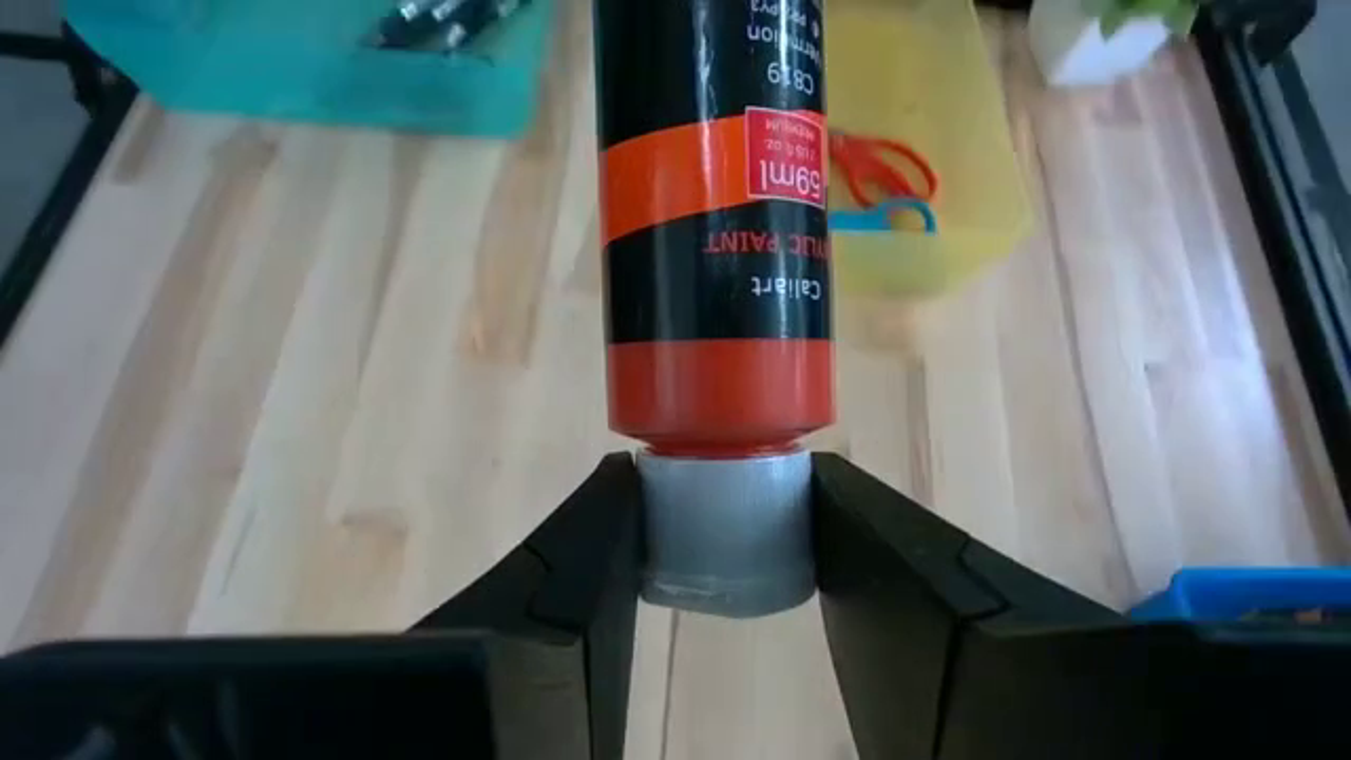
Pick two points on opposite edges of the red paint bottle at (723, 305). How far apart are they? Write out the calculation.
Actual span: about 3.1 cm
Endpoints: (607, 309), (829, 302)
Apparent span = sqrt((829 - 607)^2 + (309 - 302)^2) = 222 px
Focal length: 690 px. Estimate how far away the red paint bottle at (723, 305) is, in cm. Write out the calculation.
Distance from the camera = focal length * actual span / apparent span = 690 * 3.1 / 222 = 9.6 cm
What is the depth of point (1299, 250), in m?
0.420
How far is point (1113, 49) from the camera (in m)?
0.445
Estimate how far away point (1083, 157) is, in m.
0.462
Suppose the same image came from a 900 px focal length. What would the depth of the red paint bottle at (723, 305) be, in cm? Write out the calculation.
Distance from the camera = focal length * actual span / apparent span = 900 * 3.1 / 222 = 12.6 cm
